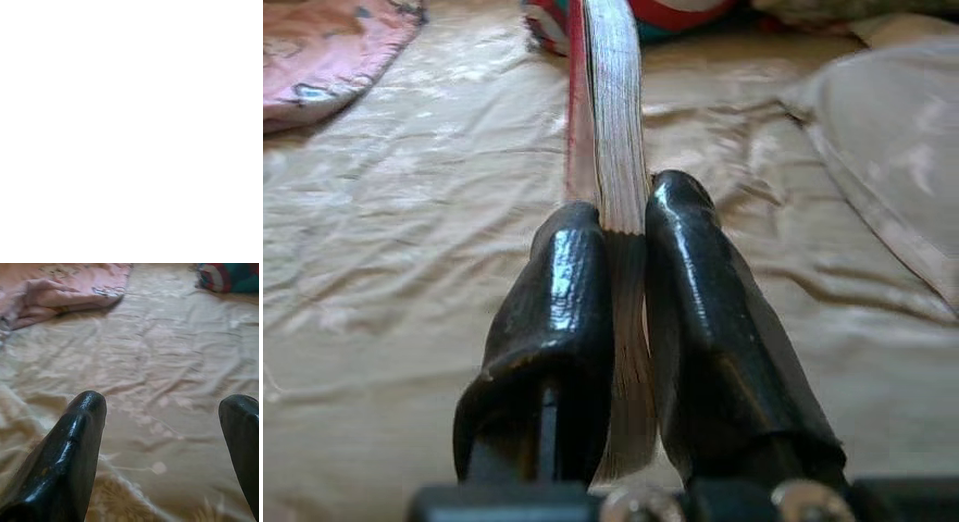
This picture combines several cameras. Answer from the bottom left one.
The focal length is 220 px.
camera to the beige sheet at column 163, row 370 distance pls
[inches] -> The beige sheet at column 163, row 370 appears at a camera distance of 19.8 in.
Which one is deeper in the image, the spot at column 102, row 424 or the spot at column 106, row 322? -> Seen from the camera, of the spot at column 106, row 322 and the spot at column 102, row 424 the further one is the spot at column 106, row 322.
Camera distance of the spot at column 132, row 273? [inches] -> The range from the camera to the spot at column 132, row 273 is 41.2 in.
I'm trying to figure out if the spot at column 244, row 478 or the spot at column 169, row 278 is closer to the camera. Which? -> In the depth comparison of the spot at column 244, row 478 and the spot at column 169, row 278, the closer one is the spot at column 244, row 478.
